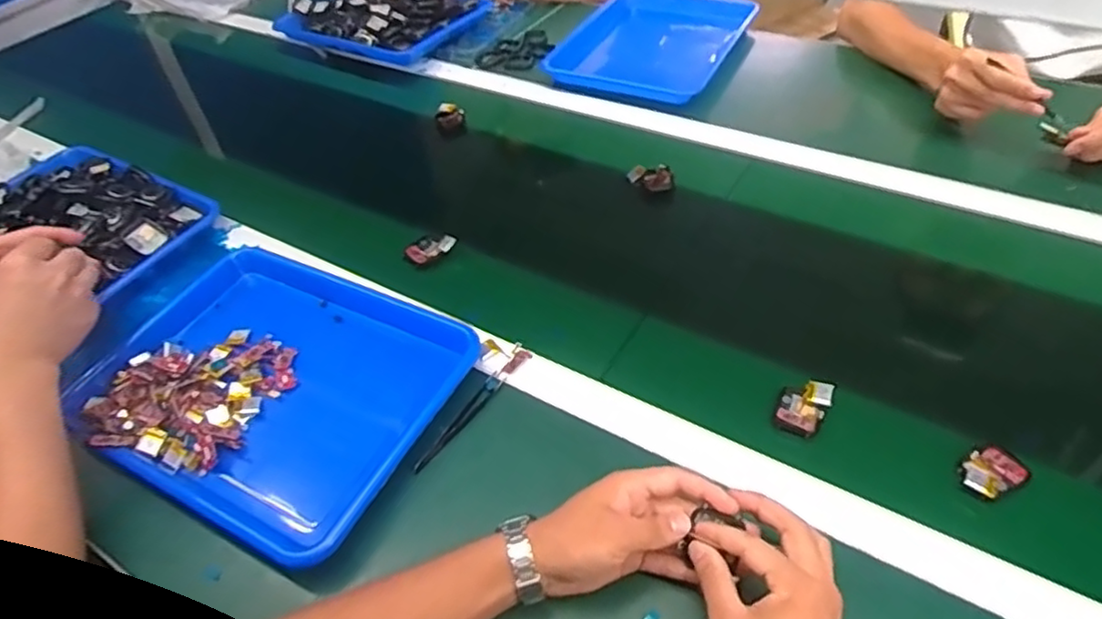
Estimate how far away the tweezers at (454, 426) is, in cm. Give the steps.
Edges: (499, 377), (417, 473)
Real span parallel to the image plane ≈ 11.4 cm
Apparent span = √((499 − 417)² + (473 − 377)²) = 126 px
Focal length ≈ 650 px
Depth = focal length × real span ÷ apparent span = 650 × 11.4 ÷ 126 = 58.8 cm
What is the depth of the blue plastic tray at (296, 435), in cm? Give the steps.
Edges: (354, 283), (186, 509)
Real span parallel to the image plane ≈ 26.7 cm
Apparent span = √((354 − 186)² + (509 − 283)²) = 282 px
Depth = focal length × real span ÷ apparent span = 650 × 26.7 ÷ 282 = 61.5 cm
